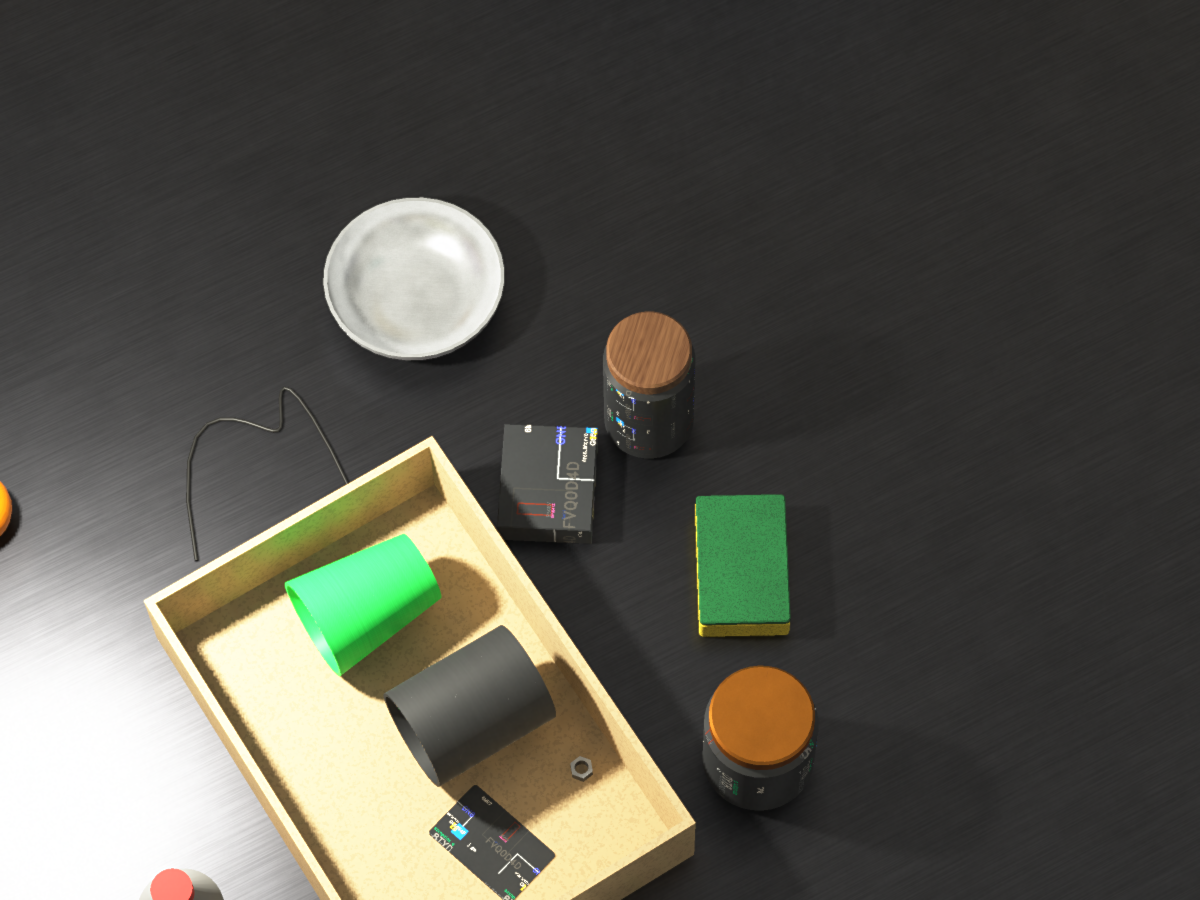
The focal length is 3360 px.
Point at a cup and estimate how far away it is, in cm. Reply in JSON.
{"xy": [363, 600], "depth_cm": 258.6}
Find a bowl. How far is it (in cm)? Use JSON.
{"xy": [414, 278], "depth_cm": 279.0}
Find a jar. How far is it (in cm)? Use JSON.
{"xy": [760, 738], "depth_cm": 251.1}
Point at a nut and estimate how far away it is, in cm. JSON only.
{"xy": [579, 762], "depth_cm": 260.4}
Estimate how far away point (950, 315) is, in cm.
277.4
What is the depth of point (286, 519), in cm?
262.0
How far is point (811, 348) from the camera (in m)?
2.76
